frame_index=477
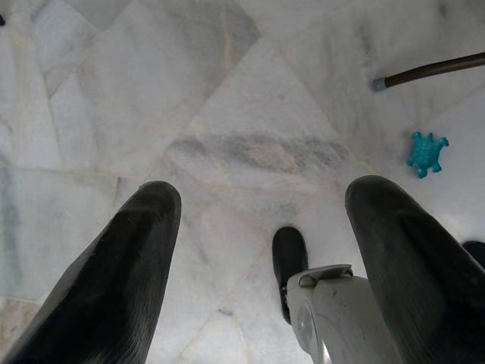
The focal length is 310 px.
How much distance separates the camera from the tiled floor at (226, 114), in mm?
682

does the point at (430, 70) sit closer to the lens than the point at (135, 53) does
yes

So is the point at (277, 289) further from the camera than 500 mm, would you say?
yes

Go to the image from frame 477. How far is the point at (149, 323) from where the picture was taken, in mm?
71

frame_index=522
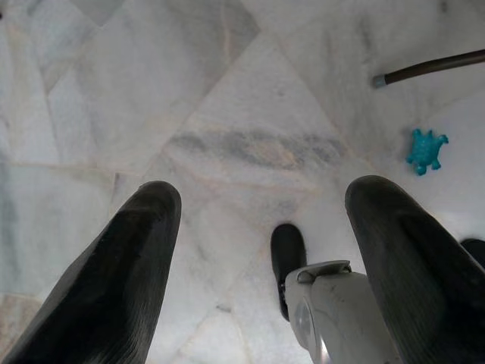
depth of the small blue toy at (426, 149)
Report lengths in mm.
602

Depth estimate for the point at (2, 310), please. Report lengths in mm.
719

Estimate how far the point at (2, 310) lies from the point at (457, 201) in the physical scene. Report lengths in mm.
1027

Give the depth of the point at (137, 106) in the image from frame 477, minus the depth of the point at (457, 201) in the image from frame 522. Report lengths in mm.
109

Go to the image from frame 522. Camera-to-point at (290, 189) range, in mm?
647

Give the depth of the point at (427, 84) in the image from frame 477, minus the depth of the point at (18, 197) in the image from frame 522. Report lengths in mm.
-100

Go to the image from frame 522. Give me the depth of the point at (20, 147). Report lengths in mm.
747

